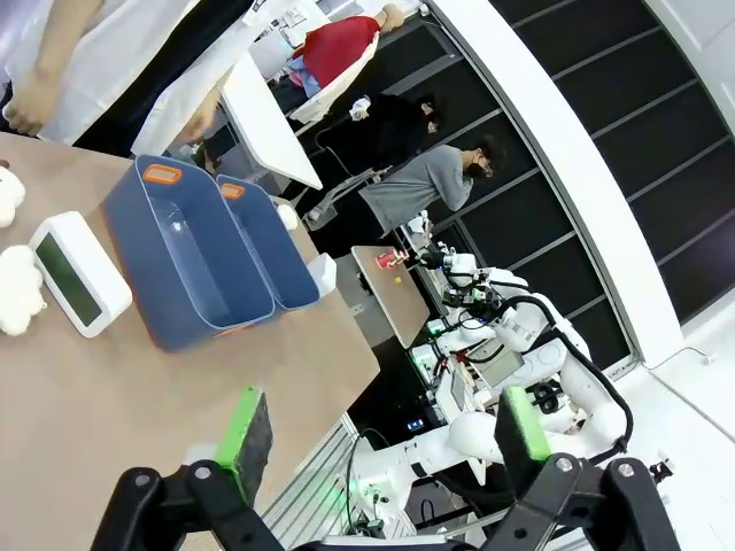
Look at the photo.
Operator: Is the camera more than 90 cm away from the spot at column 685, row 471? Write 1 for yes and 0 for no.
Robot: 1
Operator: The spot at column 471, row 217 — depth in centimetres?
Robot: 424
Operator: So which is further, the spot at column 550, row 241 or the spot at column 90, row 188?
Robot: spot at column 550, row 241
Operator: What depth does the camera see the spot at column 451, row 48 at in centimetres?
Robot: 406
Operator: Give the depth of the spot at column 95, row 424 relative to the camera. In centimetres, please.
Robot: 36
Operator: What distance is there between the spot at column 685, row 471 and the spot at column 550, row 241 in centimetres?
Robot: 262
